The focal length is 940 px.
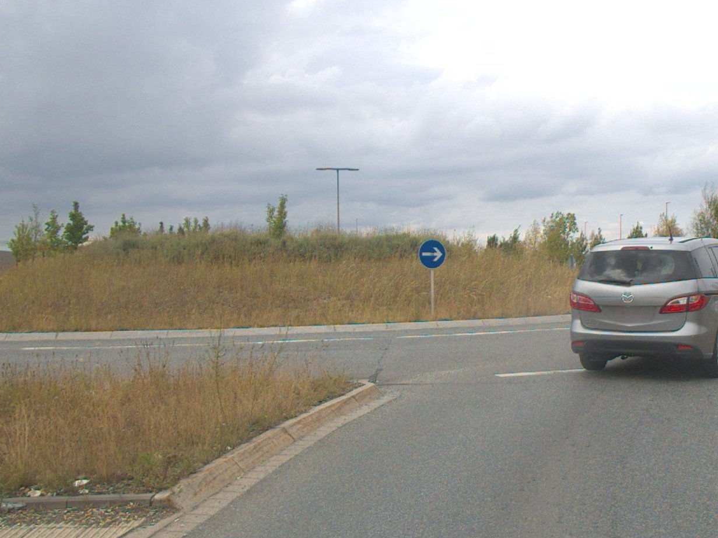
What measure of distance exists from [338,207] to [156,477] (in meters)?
50.2

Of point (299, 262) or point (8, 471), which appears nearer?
point (8, 471)

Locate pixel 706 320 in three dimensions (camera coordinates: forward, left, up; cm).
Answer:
(1026, -388, -56)

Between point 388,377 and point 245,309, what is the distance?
9.12 m

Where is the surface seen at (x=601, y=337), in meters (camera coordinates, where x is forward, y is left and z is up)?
(10.57, -2.77, -0.75)

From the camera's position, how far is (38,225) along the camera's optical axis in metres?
70.1

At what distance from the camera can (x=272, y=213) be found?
28659 millimetres

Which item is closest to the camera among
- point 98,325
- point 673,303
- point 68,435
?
point 68,435

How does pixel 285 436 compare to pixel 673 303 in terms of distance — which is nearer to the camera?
pixel 285 436

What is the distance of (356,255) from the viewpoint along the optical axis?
25.3 m

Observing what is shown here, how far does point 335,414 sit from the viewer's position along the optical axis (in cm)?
872

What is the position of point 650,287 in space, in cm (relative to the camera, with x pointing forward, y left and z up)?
(1031, -325, -19)

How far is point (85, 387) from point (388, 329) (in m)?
9.95

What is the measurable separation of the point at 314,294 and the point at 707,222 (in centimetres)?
5507

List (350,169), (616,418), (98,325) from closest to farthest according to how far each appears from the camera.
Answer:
(616,418) < (98,325) < (350,169)

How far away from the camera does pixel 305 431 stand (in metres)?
8.06

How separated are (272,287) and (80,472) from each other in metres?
15.4

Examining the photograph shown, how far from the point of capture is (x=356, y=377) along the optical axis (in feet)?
37.3

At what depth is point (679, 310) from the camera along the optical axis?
10.2m

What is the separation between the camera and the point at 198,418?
754 cm

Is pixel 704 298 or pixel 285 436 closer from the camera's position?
pixel 285 436

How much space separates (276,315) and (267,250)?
7.01 m

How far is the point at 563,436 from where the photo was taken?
772 centimetres
